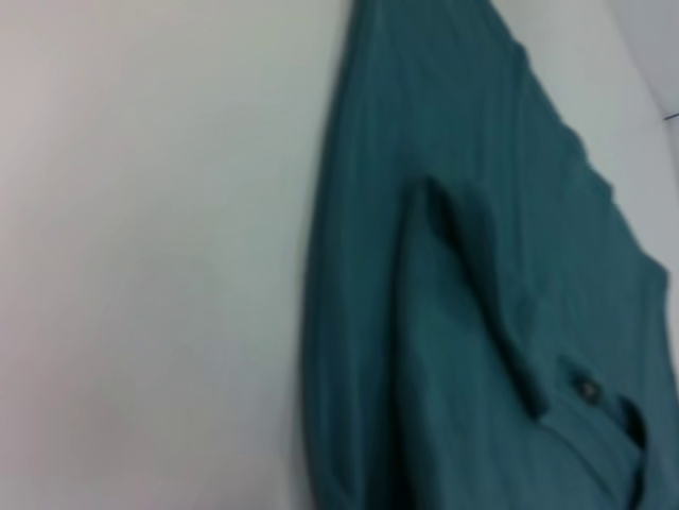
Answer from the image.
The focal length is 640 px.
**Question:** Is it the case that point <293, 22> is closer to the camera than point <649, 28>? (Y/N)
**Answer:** Y

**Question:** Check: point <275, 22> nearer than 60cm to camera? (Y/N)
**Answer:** Y

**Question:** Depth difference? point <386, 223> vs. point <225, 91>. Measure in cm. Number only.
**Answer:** 5.7

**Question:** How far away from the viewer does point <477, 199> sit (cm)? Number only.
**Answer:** 35.1

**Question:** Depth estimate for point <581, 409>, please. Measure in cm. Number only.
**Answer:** 39.8

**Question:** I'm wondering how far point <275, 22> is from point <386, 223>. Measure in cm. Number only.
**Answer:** 9.3

